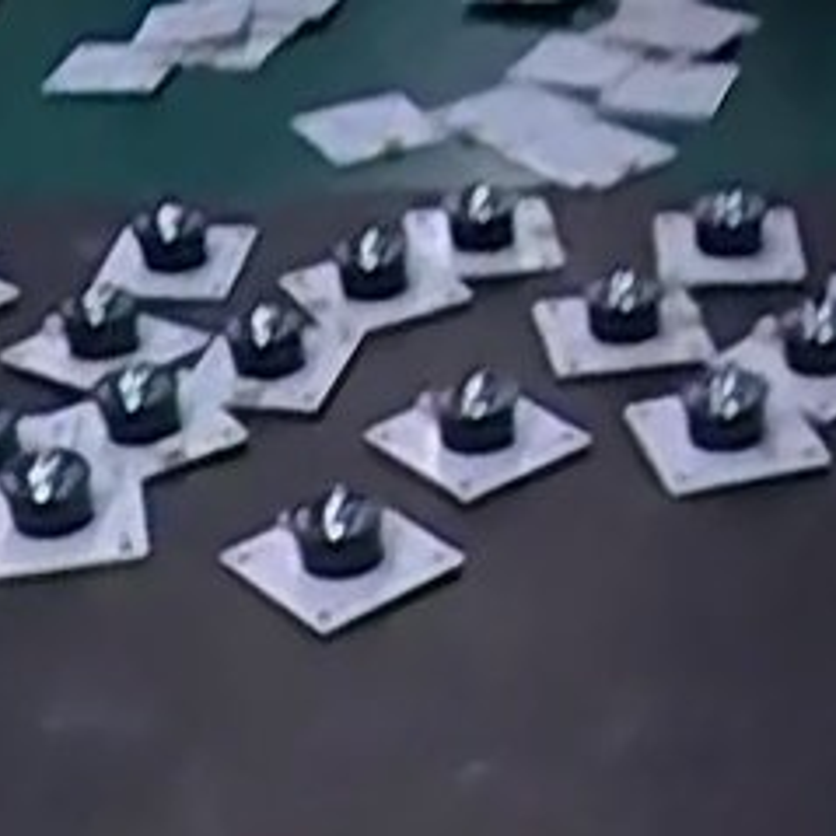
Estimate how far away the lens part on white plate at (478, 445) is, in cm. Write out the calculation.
Edge pixels: (364, 437), (591, 443)
Physical size ≈ 5.9 cm
Size in the image = √((591 - 364)² + (443 - 437)²) = 227 px
Focal length ≈ 2170 px
Depth = focal length · physical size / size in the image = 2170 · 5.9 / 227 = 56.4 cm
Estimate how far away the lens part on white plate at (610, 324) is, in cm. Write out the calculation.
Edge pixels: (535, 330), (700, 309)
Physical size ≈ 4.7 cm
Size in the image = √((700 - 535)² + (330 - 309)²) = 166 px
Depth = focal length · physical size / size in the image = 2170 · 4.7 / 166 = 61.4 cm
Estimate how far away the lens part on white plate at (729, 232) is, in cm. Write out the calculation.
Edge pixels: (653, 242), (799, 234)
Physical size ≈ 4.4 cm
Size in the image = √((799 - 653)² + (242 - 234)²) = 146 px
Depth = focal length · physical size / size in the image = 2170 · 4.4 / 146 = 65.4 cm
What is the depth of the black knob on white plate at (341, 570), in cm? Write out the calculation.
Edge pixels: (219, 556), (464, 561)
Physical size ≈ 5.9 cm
Size in the image = √((464 - 219)² + (561 - 556)²) = 245 px
Depth = focal length · physical size / size in the image = 2170 · 5.9 / 245 = 52.3 cm
